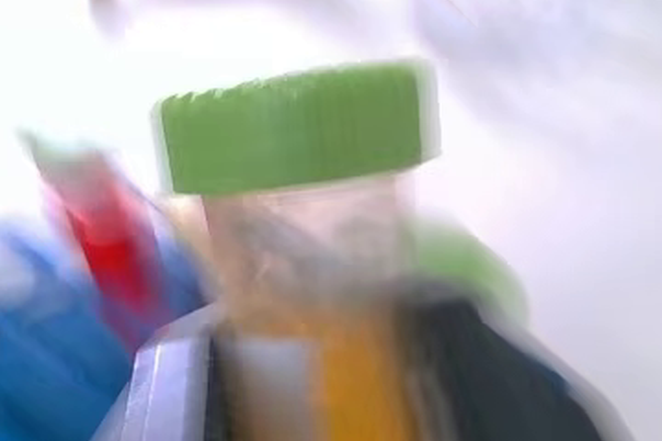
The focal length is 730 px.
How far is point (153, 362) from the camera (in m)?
0.086
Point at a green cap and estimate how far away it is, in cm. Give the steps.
Pixel: (335, 124)
Endpoints: (166, 150), (420, 110)
Size in pixels = √((420 - 166)² + (150 - 110)²) = 257 px
Actual size ≈ 2.8 cm
Distance = focal length × actual size / size in pixels = 730 × 2.8 / 257 = 8.0 cm
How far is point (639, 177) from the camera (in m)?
0.353
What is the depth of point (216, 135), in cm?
7.8
